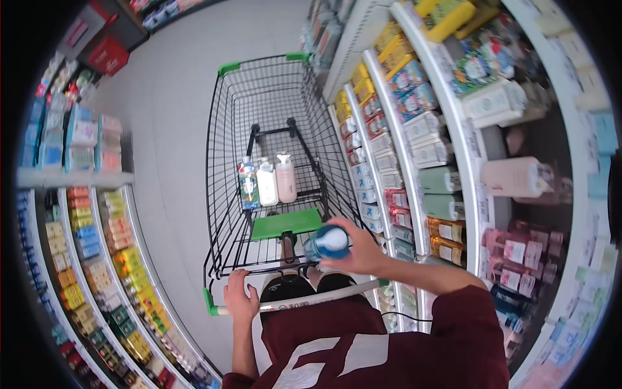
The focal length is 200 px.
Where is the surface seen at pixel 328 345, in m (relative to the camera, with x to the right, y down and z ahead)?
(0.015, 0.275, 0.298)

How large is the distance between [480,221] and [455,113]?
0.29 meters

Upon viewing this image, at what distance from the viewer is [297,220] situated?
0.72 m

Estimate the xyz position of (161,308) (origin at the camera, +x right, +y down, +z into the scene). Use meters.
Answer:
(-1.312, 0.906, 1.046)

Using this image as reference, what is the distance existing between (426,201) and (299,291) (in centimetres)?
57.7

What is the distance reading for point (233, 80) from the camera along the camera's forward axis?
26.46 inches

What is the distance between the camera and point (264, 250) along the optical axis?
3.541ft

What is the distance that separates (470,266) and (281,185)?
81.5 cm

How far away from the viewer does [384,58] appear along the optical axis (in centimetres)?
59.4

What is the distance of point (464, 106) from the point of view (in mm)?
365

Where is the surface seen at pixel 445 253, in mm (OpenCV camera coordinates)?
(447, 195, 592)

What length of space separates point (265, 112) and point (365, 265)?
0.84m

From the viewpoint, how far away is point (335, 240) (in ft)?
1.10

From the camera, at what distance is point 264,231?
69.2cm

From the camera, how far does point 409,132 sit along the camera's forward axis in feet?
2.04

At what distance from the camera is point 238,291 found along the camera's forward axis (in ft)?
1.39

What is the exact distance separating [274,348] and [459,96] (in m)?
0.82

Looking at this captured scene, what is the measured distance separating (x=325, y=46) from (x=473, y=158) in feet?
2.65
